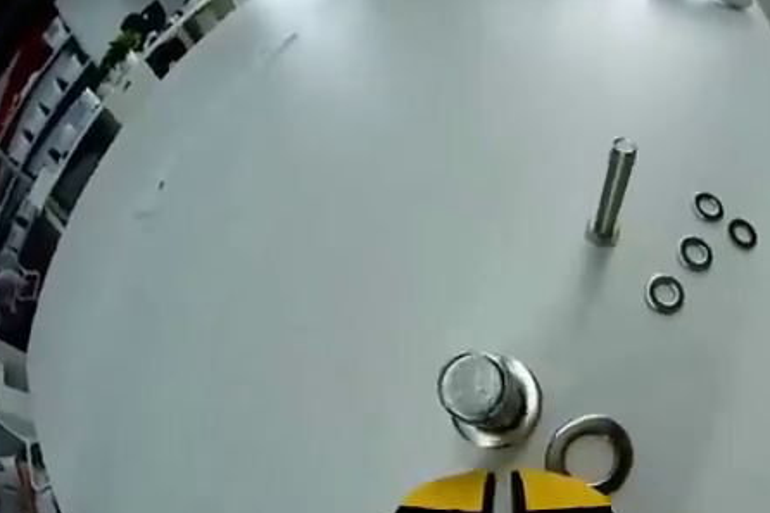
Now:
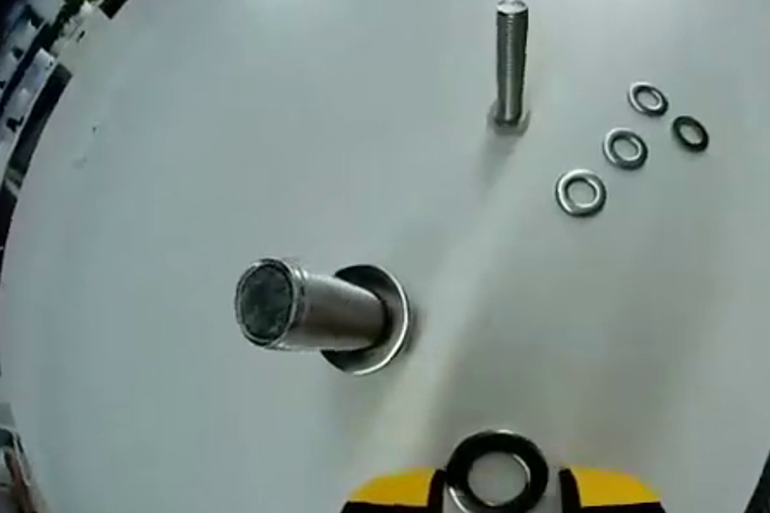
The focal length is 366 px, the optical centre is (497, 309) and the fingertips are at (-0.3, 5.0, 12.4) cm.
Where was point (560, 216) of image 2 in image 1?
[650, 314]
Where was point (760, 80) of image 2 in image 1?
out of view
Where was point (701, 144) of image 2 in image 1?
[751, 242]
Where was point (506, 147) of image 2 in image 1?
[604, 256]
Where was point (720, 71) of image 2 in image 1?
[758, 169]
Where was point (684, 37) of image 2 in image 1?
[725, 139]
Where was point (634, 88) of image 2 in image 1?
[695, 197]
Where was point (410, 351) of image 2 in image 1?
[535, 427]
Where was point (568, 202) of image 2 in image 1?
[655, 302]
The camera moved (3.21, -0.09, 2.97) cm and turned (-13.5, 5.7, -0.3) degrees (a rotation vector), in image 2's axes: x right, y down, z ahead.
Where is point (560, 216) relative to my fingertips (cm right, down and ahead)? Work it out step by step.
In image 1: (650, 314)
Lens distortion: too large to triangulate
Depth: about 13.4 cm
Right of the camera = (x - centre x) * depth / focal length = (560 - 497) * 13.4 / 366 = 2.3 cm
Down from the camera = (y - centre y) * depth / focal length = (216 - 309) * 13.4 / 366 = -3.4 cm
Offset = (right, down, depth) - fingertips = (2.3, -3.4, 13.4) - (-0.3, 5.0, 12.4) = (2.6, -8.4, 1.0) cm
If I closed now, would that point be between the fingertips? no
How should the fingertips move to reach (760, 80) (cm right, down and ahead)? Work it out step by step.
In image 1: out of view, so can't triangulate
Depth: about 14.2 cm
Right of the camera: about 15.7 cm
Down from the camera: about -13.6 cm
Offset = (right, down, depth) - fingertips = (15.7, -13.6, 14.2) - (-0.3, 5.0, 12.4) = (16.0, -18.6, 1.8) cm
If I closed now, would that point be between the fingertips? no
